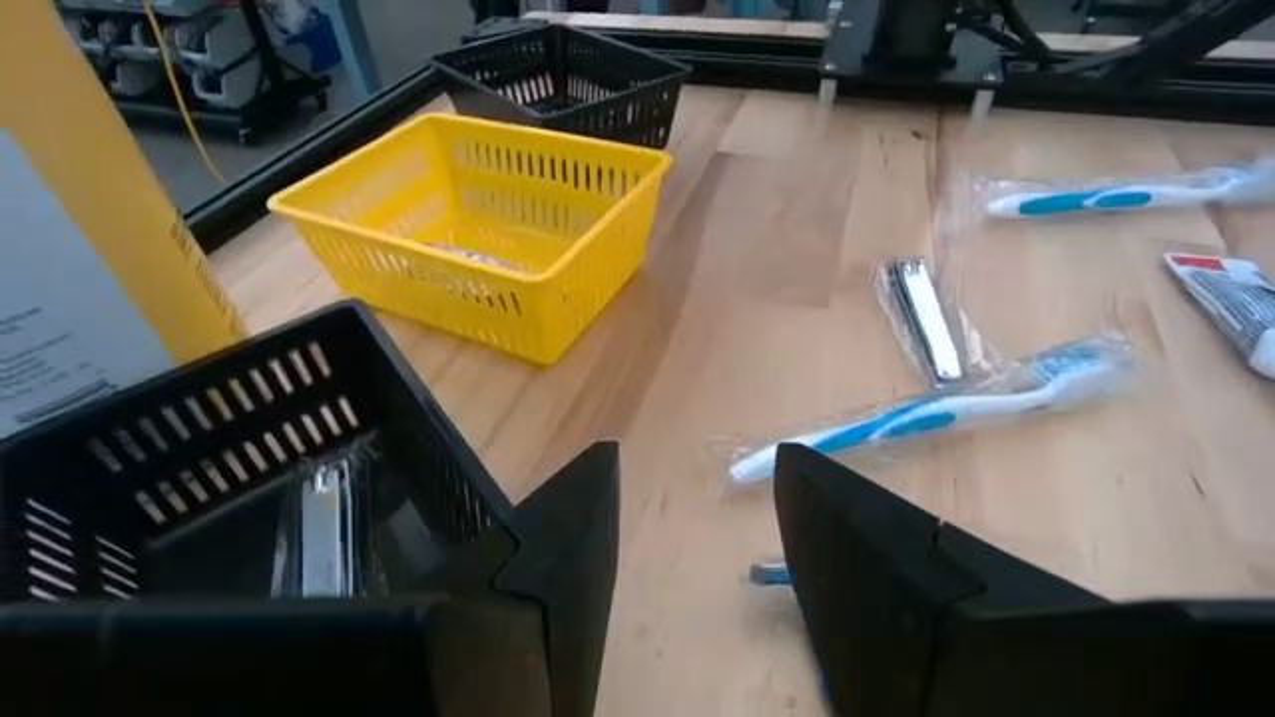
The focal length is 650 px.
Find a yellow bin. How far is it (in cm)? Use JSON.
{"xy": [475, 222], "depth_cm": 36.7}
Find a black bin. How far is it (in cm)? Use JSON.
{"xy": [554, 78], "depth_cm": 49.7}
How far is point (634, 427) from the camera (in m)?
0.252
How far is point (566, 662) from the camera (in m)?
0.068
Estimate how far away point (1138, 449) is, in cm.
23.3
